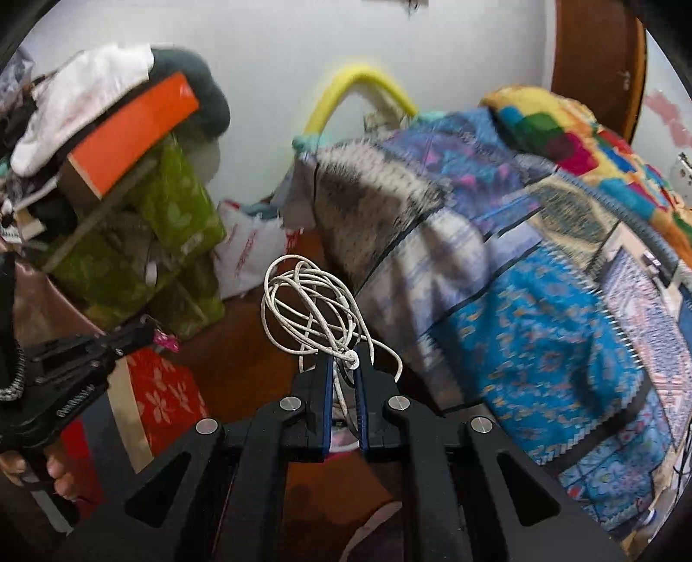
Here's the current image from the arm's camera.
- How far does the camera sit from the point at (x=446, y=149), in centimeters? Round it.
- 36cm
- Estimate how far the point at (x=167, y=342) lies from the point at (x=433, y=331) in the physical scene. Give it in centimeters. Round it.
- 29cm
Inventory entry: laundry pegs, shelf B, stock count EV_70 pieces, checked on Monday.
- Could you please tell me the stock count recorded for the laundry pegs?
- The recorded stock count is EV_70 pieces.
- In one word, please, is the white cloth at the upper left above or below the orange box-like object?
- Above
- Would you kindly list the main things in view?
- In view are a black gripper, a coiled white cord, patchwork-style fabrics, a curved yellow tube, an orange box-like object, green patterned fabric, a white bag, a brown door and part of a second black gripper held by a hand.
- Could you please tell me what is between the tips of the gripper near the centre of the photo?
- It is a coiled white cable or cord.
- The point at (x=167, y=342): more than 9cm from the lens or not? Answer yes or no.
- Yes
